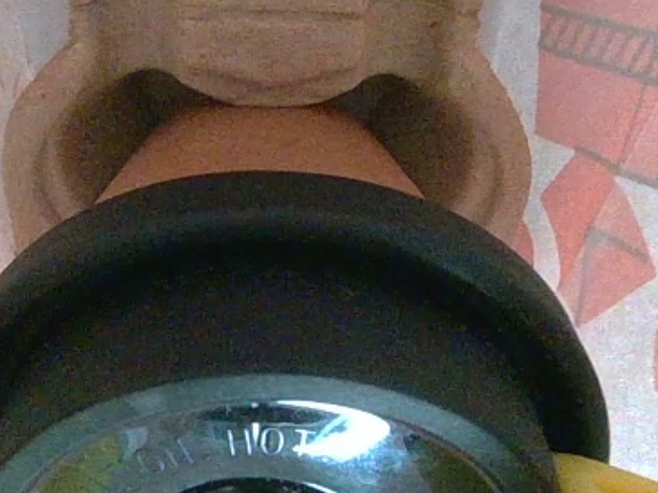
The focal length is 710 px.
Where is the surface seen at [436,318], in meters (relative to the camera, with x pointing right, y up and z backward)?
(0.011, -0.008, -0.078)

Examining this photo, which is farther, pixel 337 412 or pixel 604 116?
pixel 604 116

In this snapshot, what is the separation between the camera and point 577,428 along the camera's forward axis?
93 millimetres

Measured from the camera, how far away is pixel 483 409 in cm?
7.2

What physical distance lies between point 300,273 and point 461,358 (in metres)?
0.019

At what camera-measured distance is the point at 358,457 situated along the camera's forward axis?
0.072m

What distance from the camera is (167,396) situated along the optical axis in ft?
0.211

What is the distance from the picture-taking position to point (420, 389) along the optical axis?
68 mm

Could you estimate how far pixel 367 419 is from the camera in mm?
69

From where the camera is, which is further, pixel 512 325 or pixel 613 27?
pixel 613 27

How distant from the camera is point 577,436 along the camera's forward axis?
94 mm

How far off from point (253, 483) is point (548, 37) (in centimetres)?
13.5

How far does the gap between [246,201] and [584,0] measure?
0.122 m

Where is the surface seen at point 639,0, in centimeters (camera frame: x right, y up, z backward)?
(7.0, 5.6, -16.5)

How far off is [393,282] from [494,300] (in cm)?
1.2

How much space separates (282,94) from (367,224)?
6.9 cm

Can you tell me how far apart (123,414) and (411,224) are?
1.38 inches

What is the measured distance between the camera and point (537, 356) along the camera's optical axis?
0.086 meters

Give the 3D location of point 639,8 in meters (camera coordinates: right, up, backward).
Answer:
(0.070, 0.054, -0.167)

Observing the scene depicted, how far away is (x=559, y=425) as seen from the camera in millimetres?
94
